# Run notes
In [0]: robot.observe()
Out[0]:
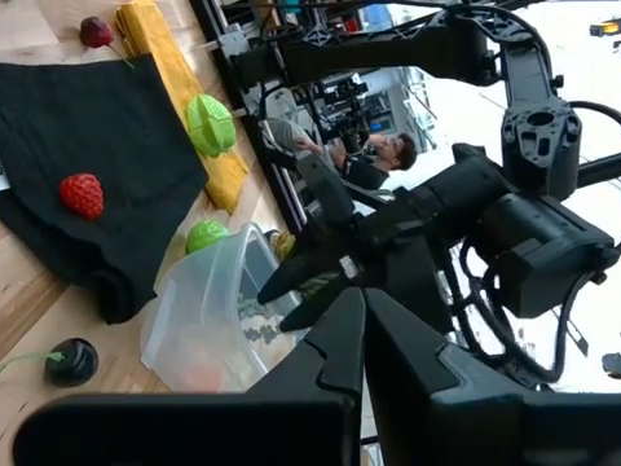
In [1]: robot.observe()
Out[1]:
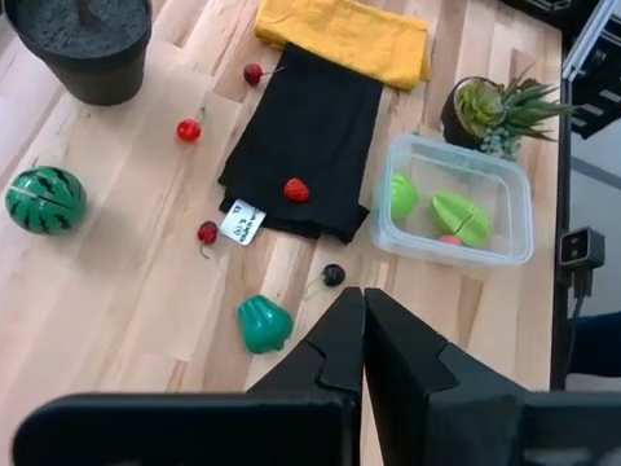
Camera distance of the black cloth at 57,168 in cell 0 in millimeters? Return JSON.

{"estimate_mm": 267}

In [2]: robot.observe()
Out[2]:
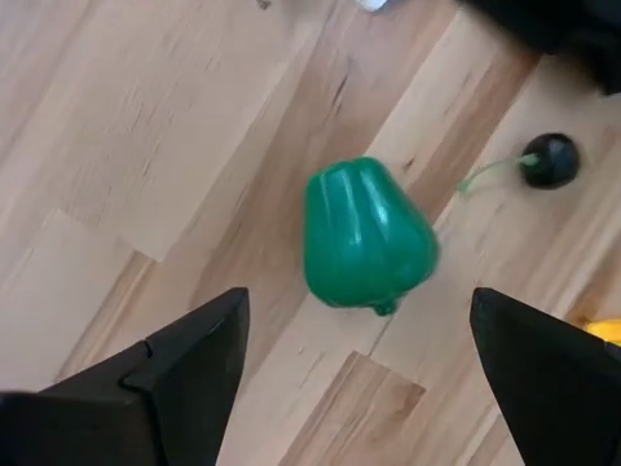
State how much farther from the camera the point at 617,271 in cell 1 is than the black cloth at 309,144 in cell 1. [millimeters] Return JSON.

{"estimate_mm": 1135}

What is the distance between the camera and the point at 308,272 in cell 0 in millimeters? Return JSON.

{"estimate_mm": 340}

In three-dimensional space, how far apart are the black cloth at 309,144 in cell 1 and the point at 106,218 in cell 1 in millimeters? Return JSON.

{"estimate_mm": 236}

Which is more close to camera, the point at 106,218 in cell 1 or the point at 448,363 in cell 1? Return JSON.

{"estimate": "point at 448,363 in cell 1"}

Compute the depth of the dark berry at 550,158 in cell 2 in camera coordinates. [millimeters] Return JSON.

{"estimate_mm": 170}

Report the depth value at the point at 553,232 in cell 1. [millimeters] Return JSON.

{"estimate_mm": 561}

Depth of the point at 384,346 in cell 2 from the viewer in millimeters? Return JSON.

{"estimate_mm": 189}

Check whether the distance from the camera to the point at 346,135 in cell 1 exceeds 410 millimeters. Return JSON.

{"estimate": true}

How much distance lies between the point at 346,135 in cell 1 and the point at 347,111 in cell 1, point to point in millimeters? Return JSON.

{"estimate_mm": 34}

